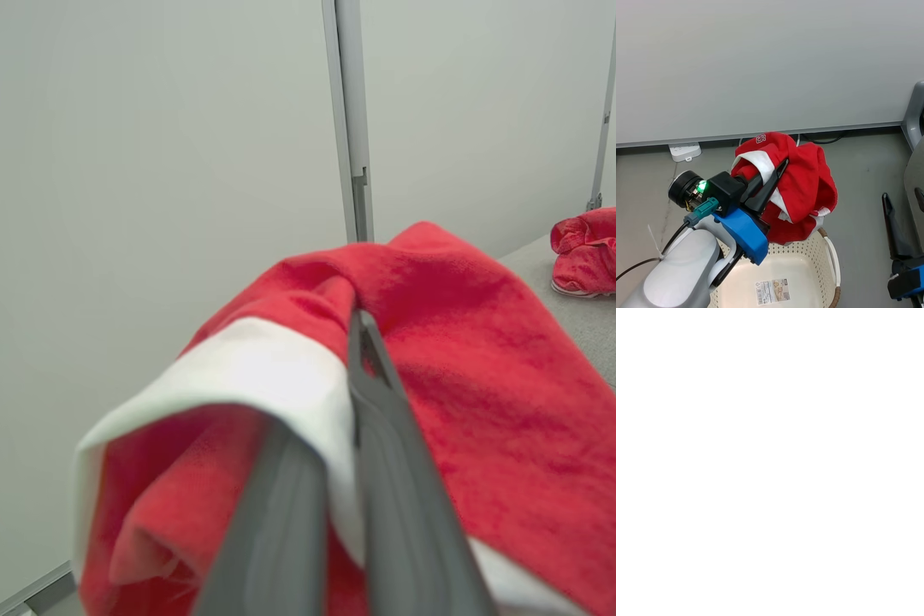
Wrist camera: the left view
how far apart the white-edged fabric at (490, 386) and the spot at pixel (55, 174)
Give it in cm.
Around 54.7 cm.
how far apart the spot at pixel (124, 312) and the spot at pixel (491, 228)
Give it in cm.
Around 88.7 cm.
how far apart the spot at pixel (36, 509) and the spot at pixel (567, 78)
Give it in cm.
Around 147.6 cm.
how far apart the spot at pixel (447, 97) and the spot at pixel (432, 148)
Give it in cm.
Around 10.7 cm.
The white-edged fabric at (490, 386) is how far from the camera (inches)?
About 3.2 in.
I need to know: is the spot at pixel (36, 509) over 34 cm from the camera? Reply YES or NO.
YES.
